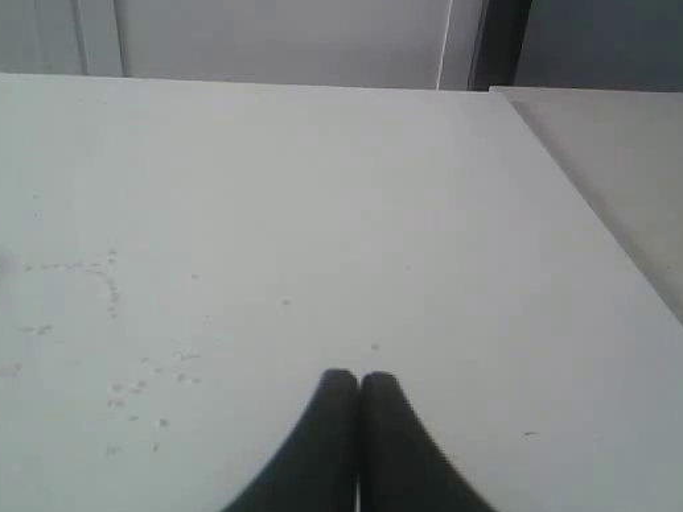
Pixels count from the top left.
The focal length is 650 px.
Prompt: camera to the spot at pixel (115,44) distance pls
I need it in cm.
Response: approx. 119.0 centimetres

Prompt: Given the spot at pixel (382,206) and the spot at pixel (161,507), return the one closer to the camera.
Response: the spot at pixel (161,507)

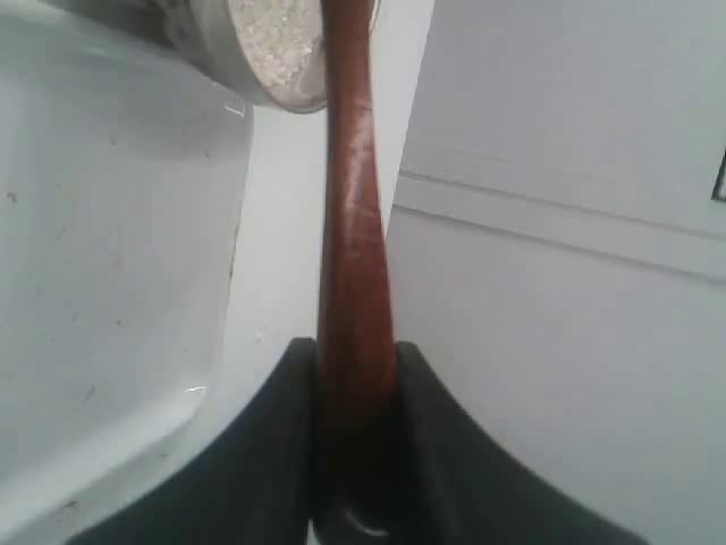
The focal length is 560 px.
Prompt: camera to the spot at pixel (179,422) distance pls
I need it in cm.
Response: approx. 33.1 centimetres

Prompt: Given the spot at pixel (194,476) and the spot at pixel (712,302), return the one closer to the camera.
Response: the spot at pixel (194,476)

